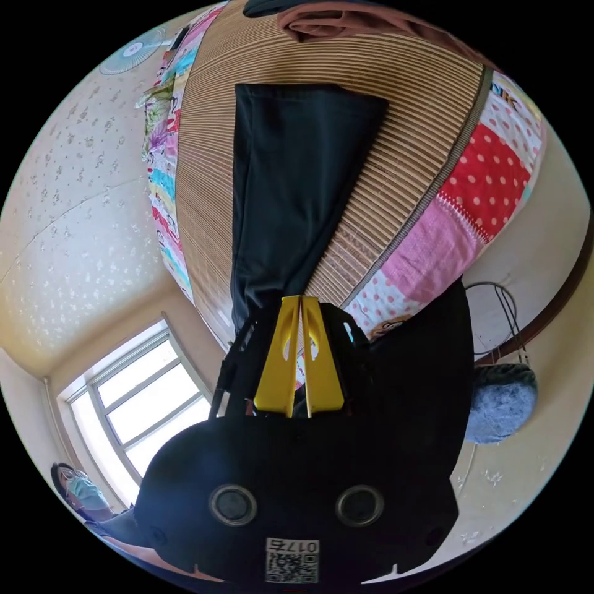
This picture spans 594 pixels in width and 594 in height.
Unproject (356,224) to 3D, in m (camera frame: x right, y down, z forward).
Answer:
(0.051, -0.071, 0.138)

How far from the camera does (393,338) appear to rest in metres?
0.170

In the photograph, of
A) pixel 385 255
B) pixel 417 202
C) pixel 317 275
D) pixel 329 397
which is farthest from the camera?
pixel 317 275

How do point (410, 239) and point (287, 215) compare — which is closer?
point (410, 239)

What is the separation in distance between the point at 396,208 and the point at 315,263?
0.341 feet

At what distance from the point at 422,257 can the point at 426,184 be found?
0.055 meters

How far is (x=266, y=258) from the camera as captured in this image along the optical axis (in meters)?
0.228

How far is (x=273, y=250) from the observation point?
0.214 meters

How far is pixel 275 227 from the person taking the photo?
192mm

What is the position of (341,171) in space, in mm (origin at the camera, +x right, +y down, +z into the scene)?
(36, -109, 114)

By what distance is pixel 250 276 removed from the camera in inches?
10.37

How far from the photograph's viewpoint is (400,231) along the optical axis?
0.370ft

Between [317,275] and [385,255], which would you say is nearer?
[385,255]

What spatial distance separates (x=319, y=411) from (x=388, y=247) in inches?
5.05

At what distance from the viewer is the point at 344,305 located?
0.194 meters

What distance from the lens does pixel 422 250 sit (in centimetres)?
10.6

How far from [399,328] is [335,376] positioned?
0.134m
